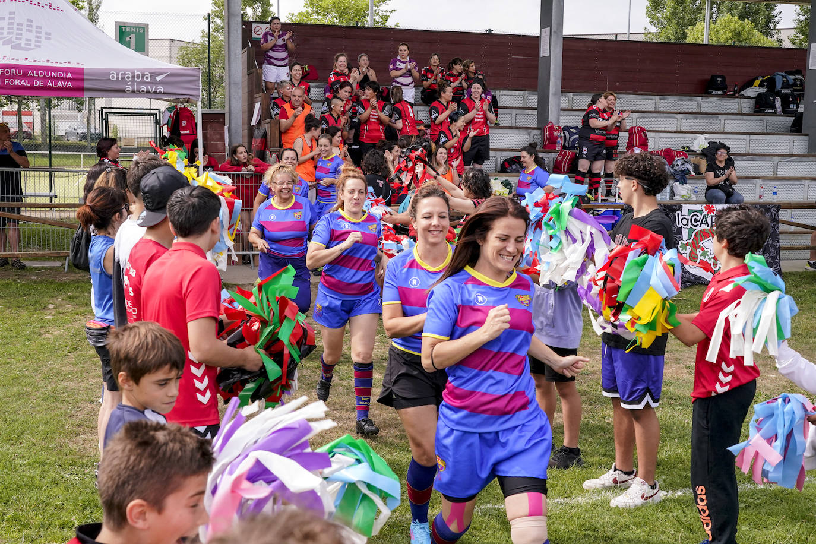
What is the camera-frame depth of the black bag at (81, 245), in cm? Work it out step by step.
Opposite edges: (81, 225), (78, 269)
Real span across the view ≈ 26.8 cm
Span in the image = √((81 - 78)² + (269 - 225)²) = 44 px
Focal length ≈ 750 px
Depth = focal length · real span / span in the image = 750 · 26.8 / 44 = 456.8 cm
